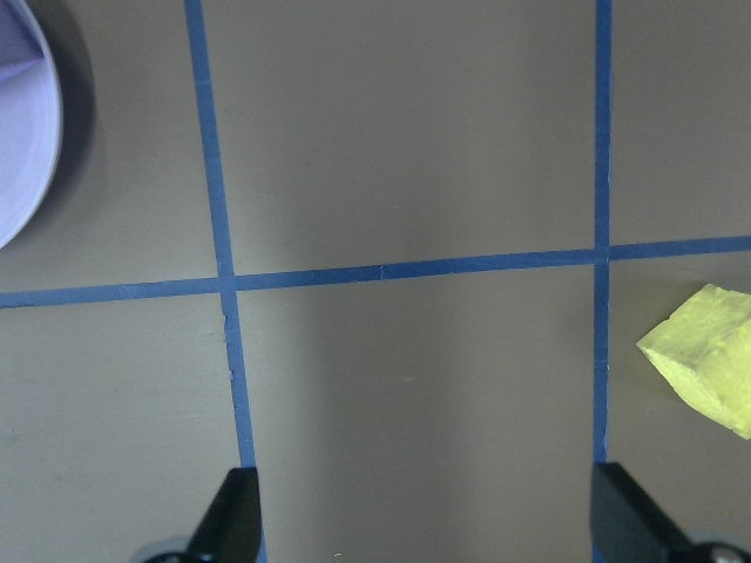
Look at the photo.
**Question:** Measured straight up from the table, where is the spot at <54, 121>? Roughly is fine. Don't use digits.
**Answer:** two centimetres

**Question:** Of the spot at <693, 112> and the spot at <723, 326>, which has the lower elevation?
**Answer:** the spot at <693, 112>

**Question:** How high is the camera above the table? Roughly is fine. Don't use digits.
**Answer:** thirty-four centimetres

